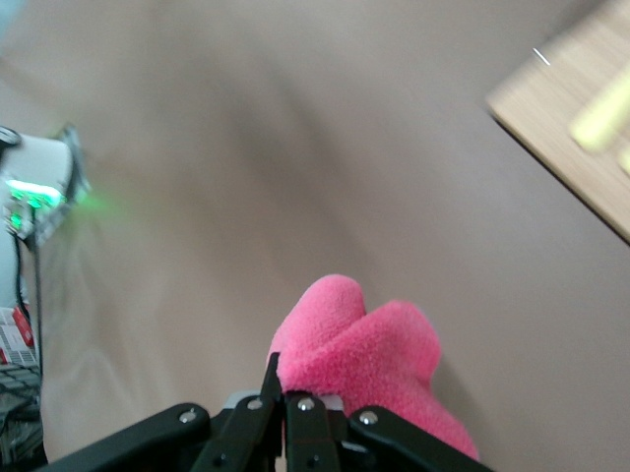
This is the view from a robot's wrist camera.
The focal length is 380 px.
Find any fabric and give the pixel. Format: JSON
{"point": [366, 366]}
The spot at column 513, row 385 from the spot at column 535, row 428, distance (centimetres)? Format: JSON
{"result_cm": 3.7}
